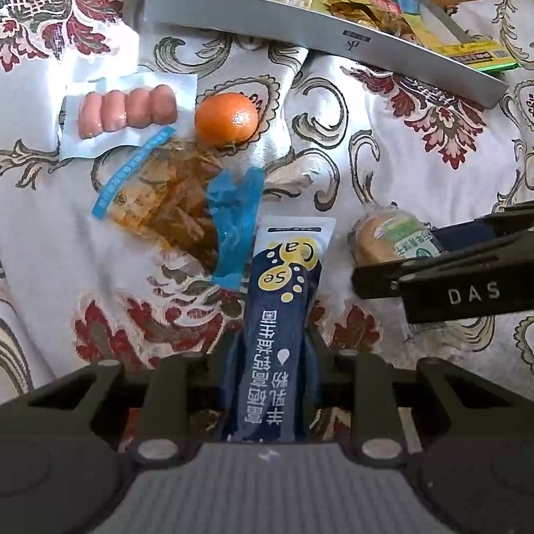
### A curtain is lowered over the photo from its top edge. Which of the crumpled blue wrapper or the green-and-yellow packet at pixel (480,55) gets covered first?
the green-and-yellow packet

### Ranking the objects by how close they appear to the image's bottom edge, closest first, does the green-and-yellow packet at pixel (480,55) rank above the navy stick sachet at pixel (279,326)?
no

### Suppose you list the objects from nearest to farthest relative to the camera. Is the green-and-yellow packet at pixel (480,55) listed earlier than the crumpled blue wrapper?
no

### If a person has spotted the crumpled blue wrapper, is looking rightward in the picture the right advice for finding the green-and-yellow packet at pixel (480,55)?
yes

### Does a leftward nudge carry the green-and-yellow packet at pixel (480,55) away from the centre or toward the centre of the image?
toward the centre

